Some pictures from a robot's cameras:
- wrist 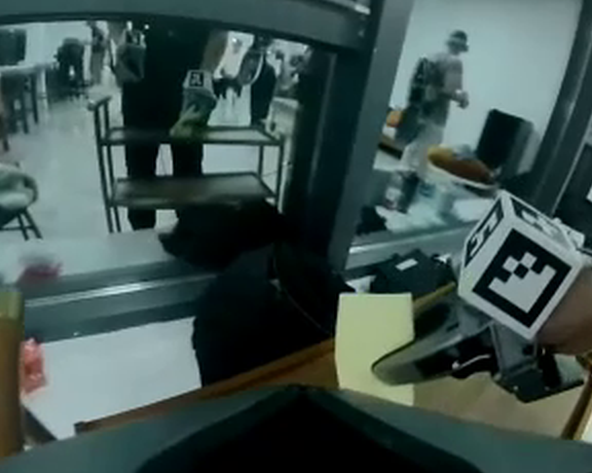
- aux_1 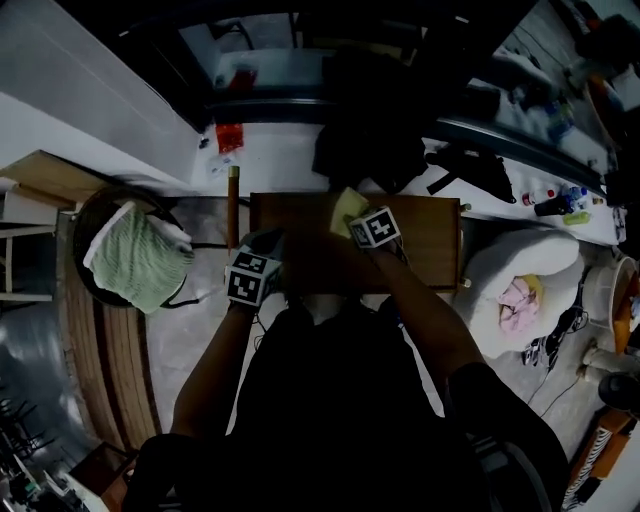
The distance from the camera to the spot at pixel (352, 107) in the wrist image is 61 cm.
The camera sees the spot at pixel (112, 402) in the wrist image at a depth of 48 cm.
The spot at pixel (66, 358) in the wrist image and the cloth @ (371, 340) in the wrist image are 62 cm apart.
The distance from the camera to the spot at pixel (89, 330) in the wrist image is 59 cm.
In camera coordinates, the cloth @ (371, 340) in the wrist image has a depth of 29 cm.
